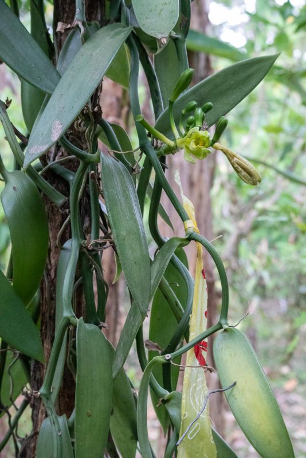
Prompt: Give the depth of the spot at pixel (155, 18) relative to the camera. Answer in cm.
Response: 66.0

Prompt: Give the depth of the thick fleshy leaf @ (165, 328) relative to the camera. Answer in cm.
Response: 86.2

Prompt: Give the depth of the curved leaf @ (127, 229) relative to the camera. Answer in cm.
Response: 67.2

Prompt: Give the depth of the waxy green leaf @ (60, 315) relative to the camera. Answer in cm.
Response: 75.6

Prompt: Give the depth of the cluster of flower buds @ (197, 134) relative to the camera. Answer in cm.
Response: 69.0

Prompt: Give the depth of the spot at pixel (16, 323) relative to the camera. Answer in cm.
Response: 74.5

